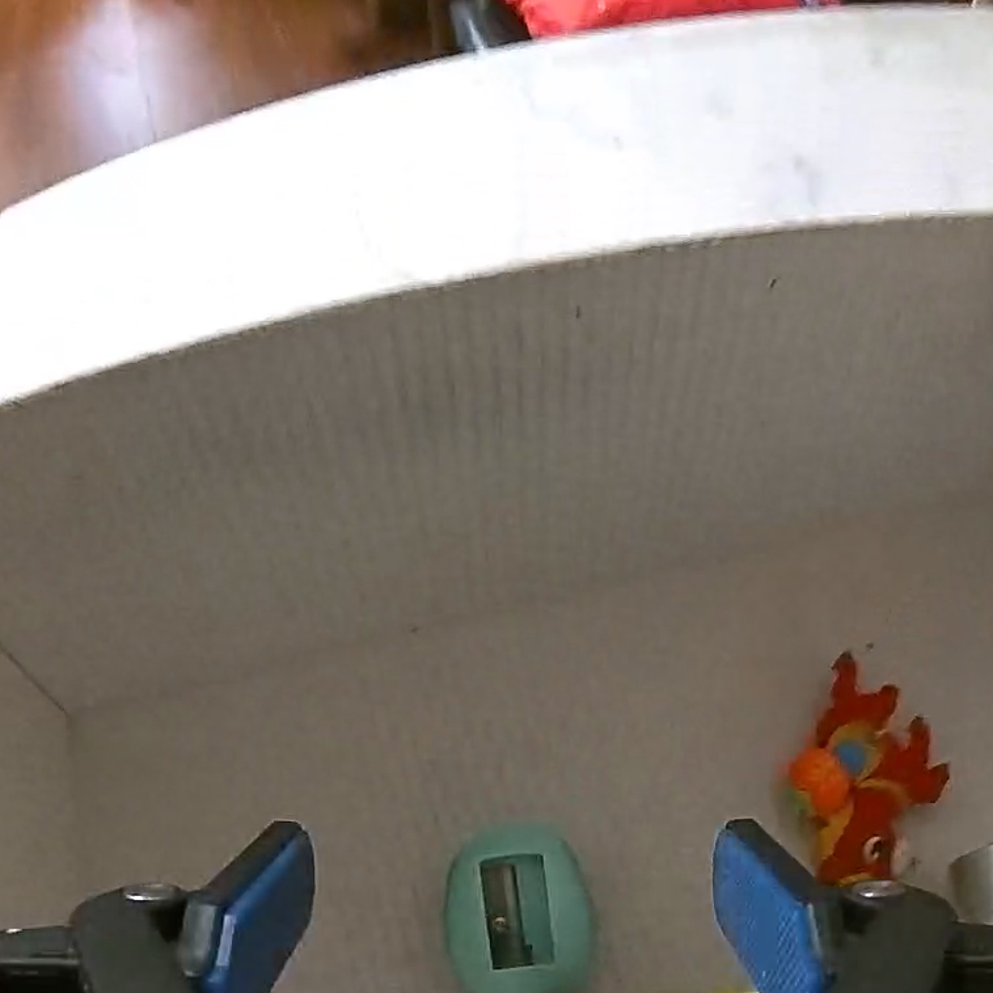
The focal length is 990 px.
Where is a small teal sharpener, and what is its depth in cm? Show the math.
Pixel: (514, 890)
Endpoints: (446, 937), (588, 901)
Span in the image = √((588 - 446)² + (937 - 901)²) = 146 px
Physical span ≈ 3.0 cm
Distance = focal length · physical span / span in the image = 990 · 3.0 / 146 = 20.3 cm
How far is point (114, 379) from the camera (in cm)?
15.0
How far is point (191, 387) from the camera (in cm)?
15.6
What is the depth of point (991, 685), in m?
0.232
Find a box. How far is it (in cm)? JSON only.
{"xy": [434, 565], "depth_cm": 21.8}
